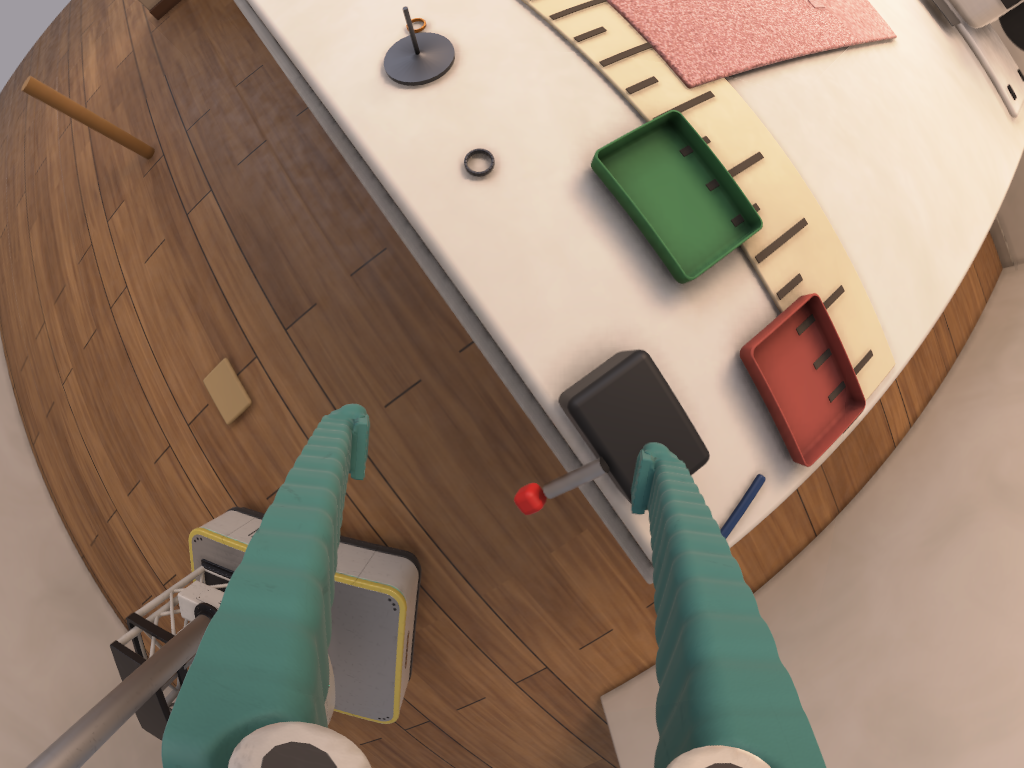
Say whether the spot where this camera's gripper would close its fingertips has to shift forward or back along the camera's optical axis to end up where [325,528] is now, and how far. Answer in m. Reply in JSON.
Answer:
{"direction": "back", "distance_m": 0.188}

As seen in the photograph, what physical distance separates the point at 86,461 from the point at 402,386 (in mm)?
1554

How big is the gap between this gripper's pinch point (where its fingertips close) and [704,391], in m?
0.268

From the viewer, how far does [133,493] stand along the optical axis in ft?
3.788

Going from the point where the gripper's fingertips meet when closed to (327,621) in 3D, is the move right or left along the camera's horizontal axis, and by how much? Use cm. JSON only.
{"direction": "left", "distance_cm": 4.1}

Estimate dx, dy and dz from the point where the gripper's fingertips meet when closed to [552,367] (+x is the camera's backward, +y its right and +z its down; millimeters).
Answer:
(-139, 49, -69)

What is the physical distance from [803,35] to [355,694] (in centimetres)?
177.4

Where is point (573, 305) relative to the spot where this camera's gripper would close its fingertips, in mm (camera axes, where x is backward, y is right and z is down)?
(-136, 71, -134)

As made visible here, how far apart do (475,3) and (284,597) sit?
65.6 cm

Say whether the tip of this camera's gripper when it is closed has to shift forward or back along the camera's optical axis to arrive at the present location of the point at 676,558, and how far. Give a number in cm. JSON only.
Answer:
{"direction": "back", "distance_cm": 17.4}

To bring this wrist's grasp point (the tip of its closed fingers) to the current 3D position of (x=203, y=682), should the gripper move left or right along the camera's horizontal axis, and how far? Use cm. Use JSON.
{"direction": "left", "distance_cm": 4.0}

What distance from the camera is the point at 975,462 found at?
788mm

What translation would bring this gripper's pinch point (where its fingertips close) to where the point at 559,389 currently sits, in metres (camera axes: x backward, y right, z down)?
(-0.140, 0.056, -0.046)

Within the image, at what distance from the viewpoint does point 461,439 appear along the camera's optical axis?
3.819 feet

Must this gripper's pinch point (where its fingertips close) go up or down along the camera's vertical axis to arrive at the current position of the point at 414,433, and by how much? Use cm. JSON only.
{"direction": "down", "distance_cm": 8.6}

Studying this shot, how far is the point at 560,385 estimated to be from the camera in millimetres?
439

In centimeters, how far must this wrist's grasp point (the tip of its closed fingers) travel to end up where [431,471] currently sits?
91.7

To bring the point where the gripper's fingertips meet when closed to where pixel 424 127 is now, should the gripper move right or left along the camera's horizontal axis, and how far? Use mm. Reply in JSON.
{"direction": "left", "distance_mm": 94}

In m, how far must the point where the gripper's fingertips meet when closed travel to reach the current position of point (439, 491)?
0.929

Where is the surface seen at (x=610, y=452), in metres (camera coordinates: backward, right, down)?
(-0.362, 0.086, 0.060)
